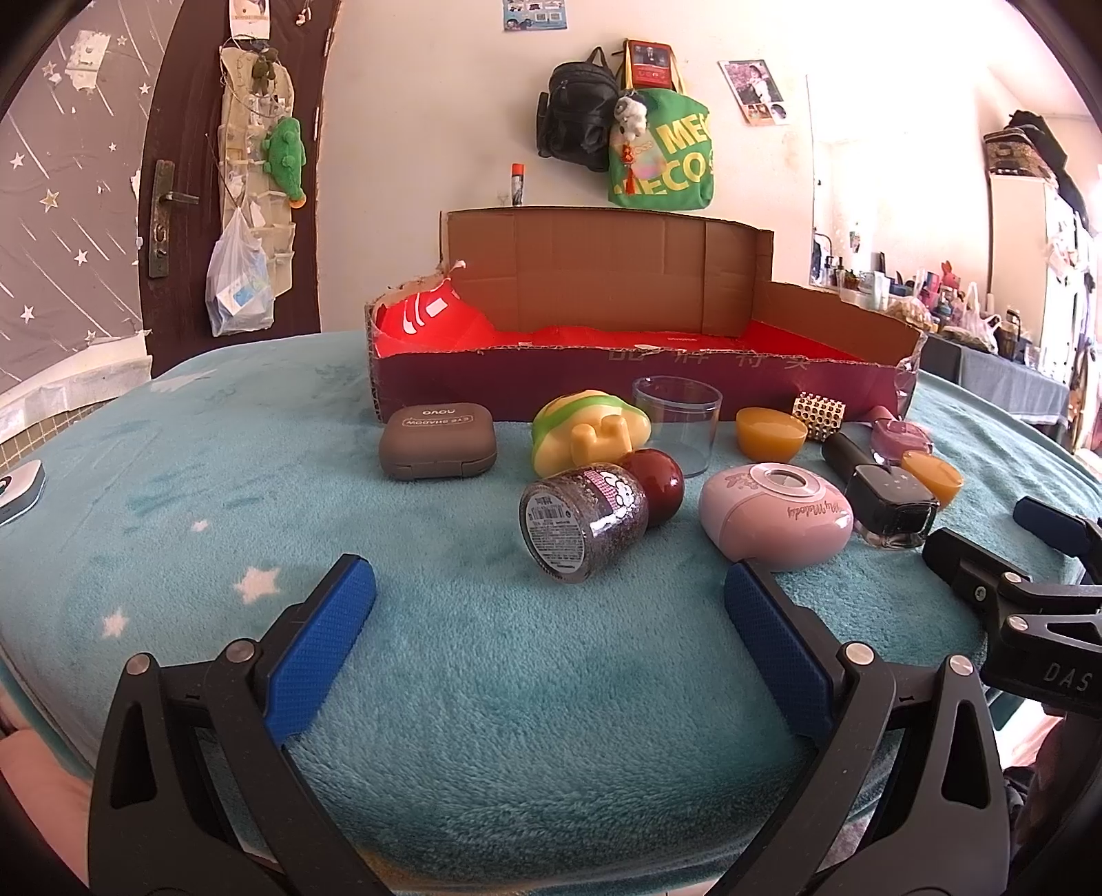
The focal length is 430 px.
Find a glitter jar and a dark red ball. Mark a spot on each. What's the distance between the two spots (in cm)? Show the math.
Glitter jar: at (586, 520), depth: about 10.4 cm
Dark red ball: at (657, 475), depth: about 12.9 cm
Offset in the image plane: about 2.6 cm
Depth offset = 12.9 - 10.4 = 2.5 cm
Distance = sqrt(offset in the image plane^2 + depth offset^2) = sqrt(2.6^2 + 2.5^2) = 3.6 cm
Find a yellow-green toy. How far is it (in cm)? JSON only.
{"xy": [588, 437], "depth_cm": 14.6}
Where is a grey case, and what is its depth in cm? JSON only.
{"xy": [437, 449], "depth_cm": 15.9}
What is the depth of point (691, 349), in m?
0.404
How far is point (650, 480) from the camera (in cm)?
12.8
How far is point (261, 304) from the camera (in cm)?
80.9
